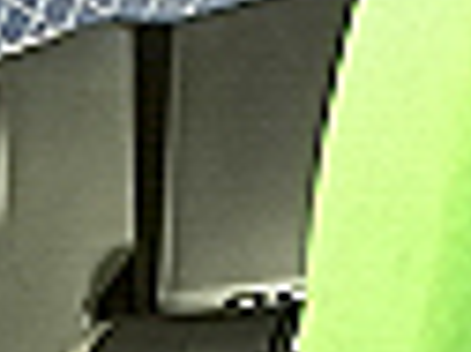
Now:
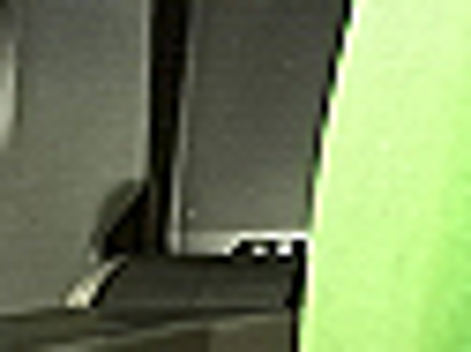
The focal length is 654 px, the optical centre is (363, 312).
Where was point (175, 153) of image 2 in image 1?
[162, 215]
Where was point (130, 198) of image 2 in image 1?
[121, 261]
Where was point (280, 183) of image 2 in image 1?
[267, 235]
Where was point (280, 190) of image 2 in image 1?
[268, 242]
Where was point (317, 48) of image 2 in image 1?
[291, 107]
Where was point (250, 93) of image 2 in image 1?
[230, 154]
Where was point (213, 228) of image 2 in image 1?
[203, 284]
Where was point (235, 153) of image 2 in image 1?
[219, 211]
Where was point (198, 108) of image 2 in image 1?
[182, 171]
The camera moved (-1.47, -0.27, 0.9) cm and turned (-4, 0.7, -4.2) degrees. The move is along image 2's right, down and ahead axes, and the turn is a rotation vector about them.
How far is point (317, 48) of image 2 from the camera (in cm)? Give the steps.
In image 1: (291, 107)
Lens distortion: small
Corrected for the turn = (291, 107) rotated by (4, -0.7, 4.2) degrees = (298, 50)
Shift in x = 298 − 317 = -19 px
Pixels from centre = 298 − 363 = -65 px
Depth = (focal length × move right − pixels from centre × move ahead) / shift = (654 × (-1.47) − (-65) × 0.9) / (-19) = (-961.38 − (-58.5)) / (-19) = -902.88 / (-19) = 47.5 cm
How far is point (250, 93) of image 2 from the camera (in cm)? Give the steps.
In image 1: (230, 154)
Lens distortion: small
Corrected for the turn = (230, 154) rotated by (4, -0.7, 4.2) degrees = (233, 94)
Shift in x = 233 − 250 = -17 px
Pixels from centre = 233 − 363 = -130 px
Depth = (focal length × move right − pixels from centre × move ahead) / shift = (654 × (-1.47) − (-130) × 0.9) / (-17) = (-961.38 − (-117)) / (-17) = -844.38 / (-17) = 49.7 cm
